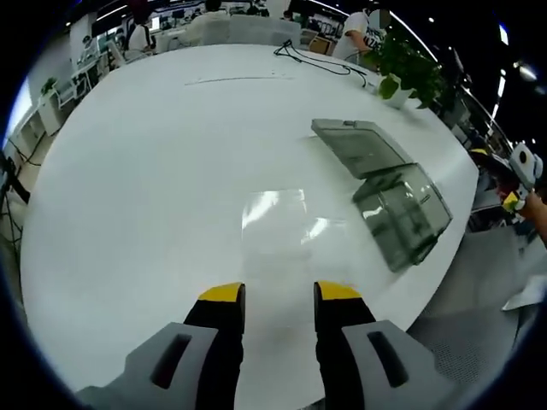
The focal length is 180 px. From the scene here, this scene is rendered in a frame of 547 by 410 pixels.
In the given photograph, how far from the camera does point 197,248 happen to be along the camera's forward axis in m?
0.149

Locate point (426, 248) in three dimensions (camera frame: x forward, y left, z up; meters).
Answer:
(0.156, -0.180, -0.054)

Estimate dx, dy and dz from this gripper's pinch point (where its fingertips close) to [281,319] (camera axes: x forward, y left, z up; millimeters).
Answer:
(16, 0, -41)

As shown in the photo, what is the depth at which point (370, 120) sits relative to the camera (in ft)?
1.203

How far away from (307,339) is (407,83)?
75.9 centimetres

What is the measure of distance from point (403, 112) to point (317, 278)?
0.775m

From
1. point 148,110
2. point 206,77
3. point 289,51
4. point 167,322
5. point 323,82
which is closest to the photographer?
point 167,322

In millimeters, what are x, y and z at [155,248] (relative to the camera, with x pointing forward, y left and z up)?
(138, 116, -42)

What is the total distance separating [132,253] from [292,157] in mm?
222

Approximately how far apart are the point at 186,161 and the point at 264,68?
1.392 feet

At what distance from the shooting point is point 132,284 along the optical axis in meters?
0.114

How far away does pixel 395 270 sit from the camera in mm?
171

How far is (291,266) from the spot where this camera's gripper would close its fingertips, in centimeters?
4.4

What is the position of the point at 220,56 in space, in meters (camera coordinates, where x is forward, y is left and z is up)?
(0.466, 0.209, 0.534)

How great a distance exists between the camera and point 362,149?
0.241m

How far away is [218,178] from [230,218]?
52 millimetres

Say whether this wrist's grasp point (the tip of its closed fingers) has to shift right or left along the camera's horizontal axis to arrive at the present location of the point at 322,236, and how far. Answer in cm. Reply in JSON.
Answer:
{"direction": "right", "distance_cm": 4.3}

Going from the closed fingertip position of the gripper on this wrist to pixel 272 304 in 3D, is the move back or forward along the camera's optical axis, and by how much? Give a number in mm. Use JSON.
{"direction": "forward", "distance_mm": 22}

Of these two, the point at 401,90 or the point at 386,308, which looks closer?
the point at 386,308

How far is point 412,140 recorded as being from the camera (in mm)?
393

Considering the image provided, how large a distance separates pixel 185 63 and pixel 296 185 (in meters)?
0.593

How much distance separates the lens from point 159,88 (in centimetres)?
29.3

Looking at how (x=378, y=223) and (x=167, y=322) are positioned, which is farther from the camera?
(x=378, y=223)

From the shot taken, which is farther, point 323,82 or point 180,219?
point 323,82

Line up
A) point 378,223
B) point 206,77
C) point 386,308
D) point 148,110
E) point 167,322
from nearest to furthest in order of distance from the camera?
point 167,322 → point 386,308 → point 378,223 → point 148,110 → point 206,77

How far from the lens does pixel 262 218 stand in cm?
17.9

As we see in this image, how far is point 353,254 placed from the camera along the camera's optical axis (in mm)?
177
